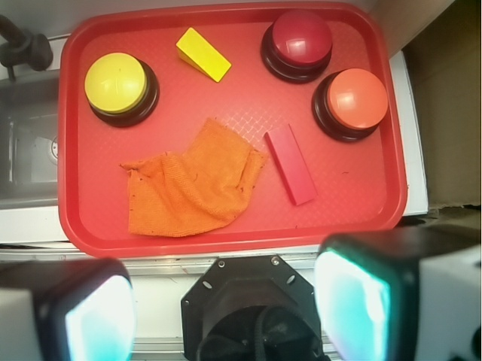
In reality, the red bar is 0.03 meters wide.
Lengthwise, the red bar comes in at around 0.09 meters.
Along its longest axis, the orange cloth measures 0.17 meters.
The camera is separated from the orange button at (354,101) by 0.28 meters.
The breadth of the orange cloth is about 0.10 meters.
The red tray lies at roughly 0.30 meters from the camera.
